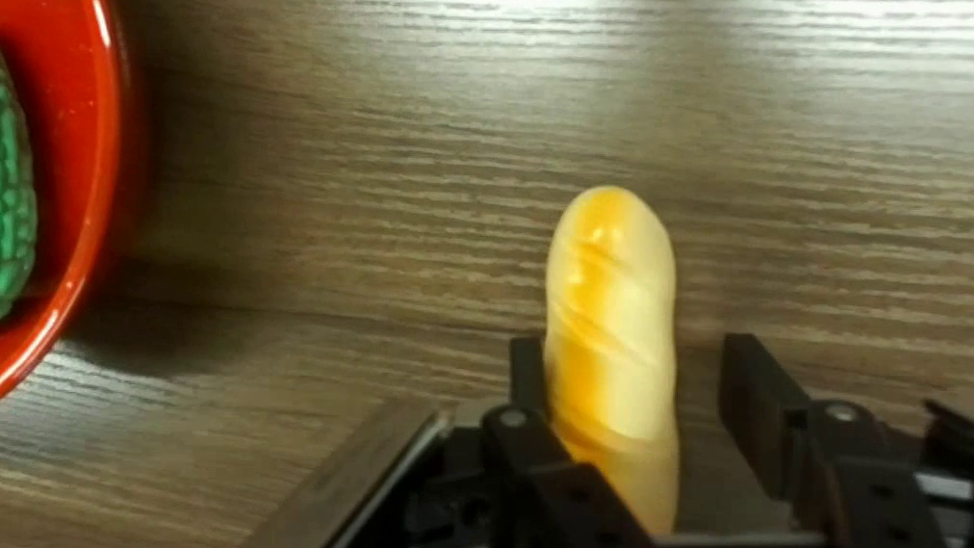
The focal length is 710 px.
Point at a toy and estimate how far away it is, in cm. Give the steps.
Position in the image: (611, 317)
Edges: (543, 363), (676, 360)
Size in the image = √((676 - 543)² + (363 - 360)²) = 133 px
Physical size ≈ 3.0 cm
Depth = focal length × physical size / size in the image = 710 × 3.0 / 133 = 16.0 cm
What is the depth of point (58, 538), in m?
0.23
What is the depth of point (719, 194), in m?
0.18
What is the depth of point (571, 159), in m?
0.18
